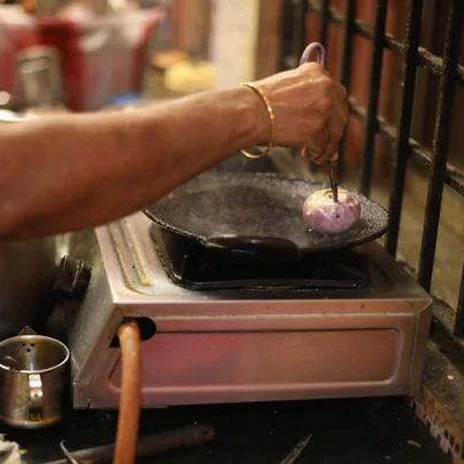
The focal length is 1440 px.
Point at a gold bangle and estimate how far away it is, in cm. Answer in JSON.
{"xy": [269, 117], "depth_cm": 140.5}
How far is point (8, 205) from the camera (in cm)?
126.3
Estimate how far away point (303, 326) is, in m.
1.47
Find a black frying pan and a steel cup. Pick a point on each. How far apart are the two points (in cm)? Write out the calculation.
Black frying pan: at (258, 215), depth: about 160.9 cm
Steel cup: at (28, 379), depth: about 146.2 cm
Gap in the image plane: about 29.6 cm
Depth gap = 160.9 - 146.2 = 14.7 cm
Total distance = sqrt(gap in the image plane^2 + depth gap^2) = sqrt(29.6^2 + 14.7^2) = 33.0 cm
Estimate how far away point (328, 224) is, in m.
1.52
